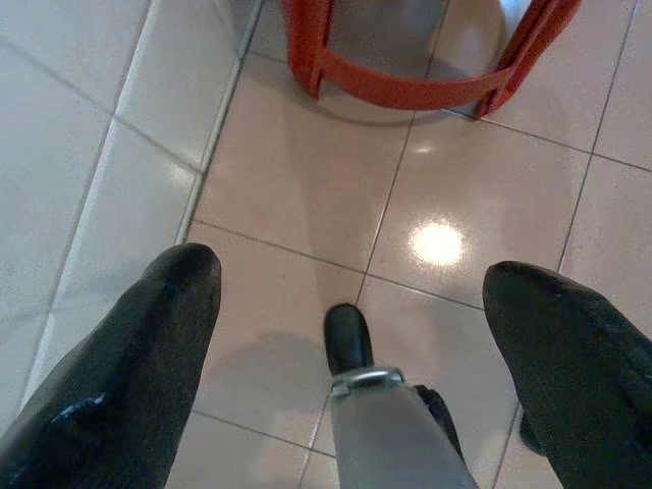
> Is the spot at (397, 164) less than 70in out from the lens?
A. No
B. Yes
B
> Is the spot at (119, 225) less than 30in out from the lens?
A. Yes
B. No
A
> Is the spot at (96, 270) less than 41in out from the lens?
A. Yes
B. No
A
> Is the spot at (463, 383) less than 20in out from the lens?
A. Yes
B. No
B
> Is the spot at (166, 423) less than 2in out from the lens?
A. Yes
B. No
B
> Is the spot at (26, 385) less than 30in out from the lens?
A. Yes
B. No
A
